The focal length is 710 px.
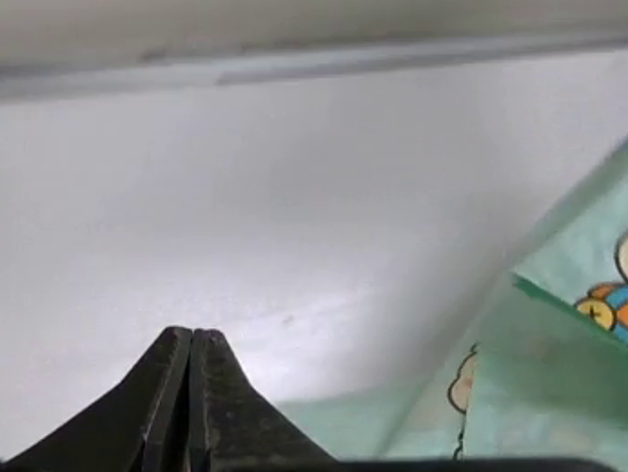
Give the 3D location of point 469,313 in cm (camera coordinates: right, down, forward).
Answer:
(11.8, 6.0, 56.8)

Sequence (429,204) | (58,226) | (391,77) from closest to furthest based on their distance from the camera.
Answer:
(58,226), (429,204), (391,77)

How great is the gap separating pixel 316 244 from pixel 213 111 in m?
0.135

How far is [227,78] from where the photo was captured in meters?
0.586

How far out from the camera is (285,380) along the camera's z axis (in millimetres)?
502

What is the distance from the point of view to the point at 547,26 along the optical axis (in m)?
0.717

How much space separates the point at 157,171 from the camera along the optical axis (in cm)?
53.4

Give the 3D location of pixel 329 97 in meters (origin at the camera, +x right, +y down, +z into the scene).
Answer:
(0.011, -0.116, 0.608)

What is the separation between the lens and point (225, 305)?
50.9 cm

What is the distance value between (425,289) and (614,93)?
29.6 cm

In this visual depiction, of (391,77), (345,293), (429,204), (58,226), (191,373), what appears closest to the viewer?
(191,373)

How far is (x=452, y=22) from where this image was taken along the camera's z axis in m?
0.683

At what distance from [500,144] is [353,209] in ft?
0.517

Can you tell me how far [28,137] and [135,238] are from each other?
0.113 meters

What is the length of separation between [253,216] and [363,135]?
126 mm

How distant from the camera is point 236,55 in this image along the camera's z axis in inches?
23.55

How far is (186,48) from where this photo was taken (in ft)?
1.916

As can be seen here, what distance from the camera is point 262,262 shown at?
0.531 meters

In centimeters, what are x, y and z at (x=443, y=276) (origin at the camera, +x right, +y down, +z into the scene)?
(10.0, 3.3, 57.4)

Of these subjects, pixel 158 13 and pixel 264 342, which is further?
pixel 158 13

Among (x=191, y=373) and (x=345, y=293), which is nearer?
(x=191, y=373)

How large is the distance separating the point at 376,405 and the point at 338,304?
0.079 metres

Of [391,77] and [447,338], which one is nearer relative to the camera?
[447,338]
